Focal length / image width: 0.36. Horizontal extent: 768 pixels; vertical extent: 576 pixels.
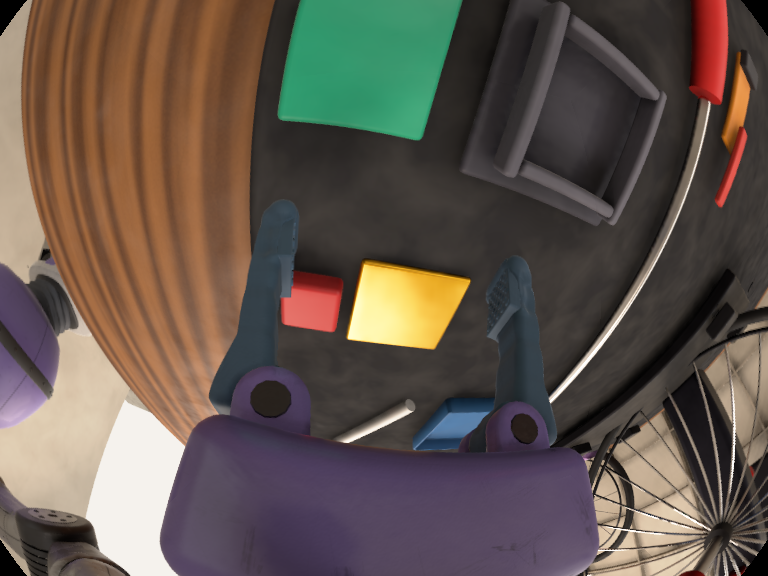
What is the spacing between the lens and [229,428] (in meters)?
0.04

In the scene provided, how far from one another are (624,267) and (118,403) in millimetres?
3412

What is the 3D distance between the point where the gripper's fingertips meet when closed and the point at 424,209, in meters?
0.04

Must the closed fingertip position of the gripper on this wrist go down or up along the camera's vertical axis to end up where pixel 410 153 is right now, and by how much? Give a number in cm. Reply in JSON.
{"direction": "up", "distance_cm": 5.5}

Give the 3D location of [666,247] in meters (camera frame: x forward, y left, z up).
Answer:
(0.177, -0.293, 0.042)

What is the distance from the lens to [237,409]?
0.05 meters

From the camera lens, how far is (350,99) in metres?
0.09

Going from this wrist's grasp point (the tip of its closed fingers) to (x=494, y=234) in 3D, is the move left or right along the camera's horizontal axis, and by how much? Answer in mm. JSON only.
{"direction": "right", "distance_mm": 66}

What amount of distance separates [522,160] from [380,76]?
0.252 ft

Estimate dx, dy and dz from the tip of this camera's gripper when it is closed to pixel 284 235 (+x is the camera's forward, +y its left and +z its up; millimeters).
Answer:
(-32, 47, 1)

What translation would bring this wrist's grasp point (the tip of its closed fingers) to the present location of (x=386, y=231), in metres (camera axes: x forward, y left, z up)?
(0.036, 0.007, 0.016)

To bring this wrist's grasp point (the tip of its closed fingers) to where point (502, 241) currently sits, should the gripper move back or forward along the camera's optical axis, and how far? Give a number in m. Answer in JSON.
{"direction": "forward", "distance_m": 0.042}

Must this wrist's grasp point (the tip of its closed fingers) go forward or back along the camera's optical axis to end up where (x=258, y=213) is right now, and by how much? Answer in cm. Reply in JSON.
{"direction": "forward", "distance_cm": 2.4}

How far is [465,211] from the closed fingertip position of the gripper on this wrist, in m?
0.06

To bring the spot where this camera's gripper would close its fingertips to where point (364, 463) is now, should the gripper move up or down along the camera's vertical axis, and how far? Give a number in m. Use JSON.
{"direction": "down", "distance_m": 0.047}

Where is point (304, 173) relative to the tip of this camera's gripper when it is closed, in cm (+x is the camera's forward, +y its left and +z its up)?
(1.0, 5.4, 4.6)

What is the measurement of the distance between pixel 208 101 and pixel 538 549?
23.5 cm

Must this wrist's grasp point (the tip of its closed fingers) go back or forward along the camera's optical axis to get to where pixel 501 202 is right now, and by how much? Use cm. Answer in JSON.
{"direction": "forward", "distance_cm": 2.4}

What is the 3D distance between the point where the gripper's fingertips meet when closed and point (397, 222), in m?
0.04

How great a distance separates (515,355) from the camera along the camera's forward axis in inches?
3.45
